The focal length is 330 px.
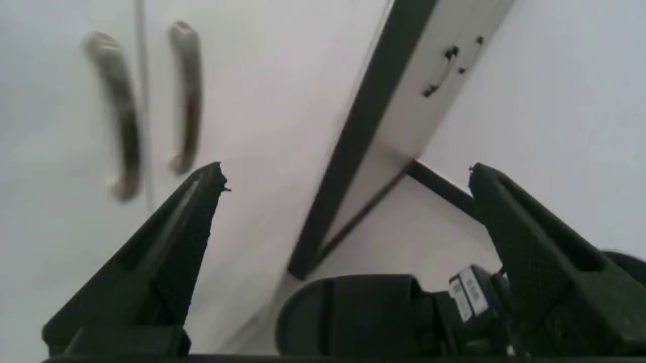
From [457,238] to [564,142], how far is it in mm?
480

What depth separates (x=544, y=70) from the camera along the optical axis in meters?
1.05

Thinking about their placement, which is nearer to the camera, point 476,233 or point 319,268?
point 319,268

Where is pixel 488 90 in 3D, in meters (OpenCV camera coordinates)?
(0.590, -0.340, 1.152)

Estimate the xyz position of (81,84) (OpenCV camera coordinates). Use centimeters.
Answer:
(-12.4, -5.3, 17.0)

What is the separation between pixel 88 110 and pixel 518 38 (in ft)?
4.07

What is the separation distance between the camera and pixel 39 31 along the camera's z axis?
5.84 inches

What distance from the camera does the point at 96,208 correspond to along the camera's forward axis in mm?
206

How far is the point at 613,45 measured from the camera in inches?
37.21

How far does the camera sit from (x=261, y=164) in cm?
36.2

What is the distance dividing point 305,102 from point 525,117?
1047 mm

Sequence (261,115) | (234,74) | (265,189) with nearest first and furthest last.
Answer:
(234,74), (261,115), (265,189)

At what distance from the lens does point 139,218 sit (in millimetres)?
240

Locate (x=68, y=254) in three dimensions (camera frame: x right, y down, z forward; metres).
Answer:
(-0.155, 0.042, 0.202)

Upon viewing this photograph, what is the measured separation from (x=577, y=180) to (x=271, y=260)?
44.38 inches

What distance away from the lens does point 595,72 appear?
0.99 metres

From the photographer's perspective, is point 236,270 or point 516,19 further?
point 516,19

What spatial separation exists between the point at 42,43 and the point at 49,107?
2.9 centimetres

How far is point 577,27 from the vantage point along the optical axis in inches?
38.26

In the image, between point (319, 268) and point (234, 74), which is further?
point (319, 268)

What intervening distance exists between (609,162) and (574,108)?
0.20 m

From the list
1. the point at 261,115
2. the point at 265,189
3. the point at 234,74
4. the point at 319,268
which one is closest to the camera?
the point at 234,74

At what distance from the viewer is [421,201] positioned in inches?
52.62
